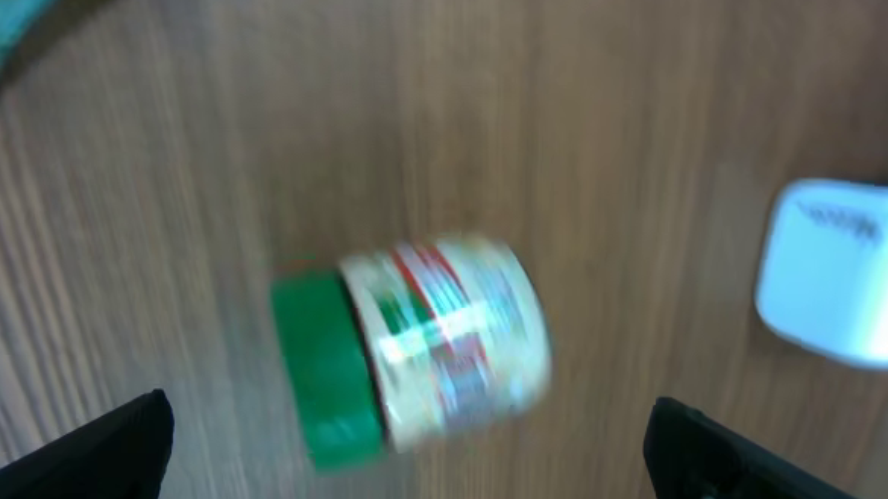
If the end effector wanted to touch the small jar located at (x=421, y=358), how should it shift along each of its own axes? 0.004 m right, then 0.025 m down, then 0.051 m forward.
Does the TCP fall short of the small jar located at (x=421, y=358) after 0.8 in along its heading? Yes.
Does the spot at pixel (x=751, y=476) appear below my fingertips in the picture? Yes.
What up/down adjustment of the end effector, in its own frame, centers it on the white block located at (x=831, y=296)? 0.060 m down.
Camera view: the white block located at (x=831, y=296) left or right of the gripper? Right.
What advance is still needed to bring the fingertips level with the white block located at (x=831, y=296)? Approximately 0.146 m.
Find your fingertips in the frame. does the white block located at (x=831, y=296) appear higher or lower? Higher.
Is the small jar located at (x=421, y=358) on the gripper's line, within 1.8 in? Yes.
